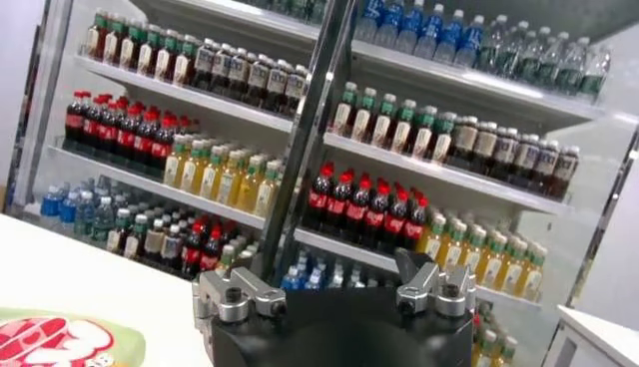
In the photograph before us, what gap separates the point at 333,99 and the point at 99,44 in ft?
3.04

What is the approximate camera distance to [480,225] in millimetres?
1248

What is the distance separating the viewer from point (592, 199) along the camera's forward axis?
1.06 meters

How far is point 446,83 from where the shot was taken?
119.8 cm

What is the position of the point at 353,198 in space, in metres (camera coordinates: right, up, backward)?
(0.109, -0.041, -1.180)

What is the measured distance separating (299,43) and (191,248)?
87.7 cm

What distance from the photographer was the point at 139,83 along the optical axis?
1.21m

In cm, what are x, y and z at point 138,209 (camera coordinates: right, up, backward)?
(-76.2, -9.3, -135.7)

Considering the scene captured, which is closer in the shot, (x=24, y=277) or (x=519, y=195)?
(x=24, y=277)

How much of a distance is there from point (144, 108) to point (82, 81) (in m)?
0.25

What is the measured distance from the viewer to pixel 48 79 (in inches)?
46.85

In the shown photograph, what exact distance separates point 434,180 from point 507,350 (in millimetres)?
686

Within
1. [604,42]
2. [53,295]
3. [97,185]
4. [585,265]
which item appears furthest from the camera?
[97,185]

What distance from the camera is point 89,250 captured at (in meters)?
0.47

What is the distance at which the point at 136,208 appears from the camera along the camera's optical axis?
1343mm

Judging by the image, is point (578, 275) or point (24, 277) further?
point (578, 275)

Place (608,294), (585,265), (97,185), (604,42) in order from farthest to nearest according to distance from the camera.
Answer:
(608,294) > (97,185) > (604,42) > (585,265)

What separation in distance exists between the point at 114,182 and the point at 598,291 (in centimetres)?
232.7

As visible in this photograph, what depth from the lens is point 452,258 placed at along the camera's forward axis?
3.777 ft

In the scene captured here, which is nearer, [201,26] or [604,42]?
[604,42]

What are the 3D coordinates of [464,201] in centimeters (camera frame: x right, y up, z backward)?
(61.6, -6.3, -143.6)

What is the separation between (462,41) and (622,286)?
1461 mm

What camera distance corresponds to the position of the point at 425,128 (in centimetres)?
116.2
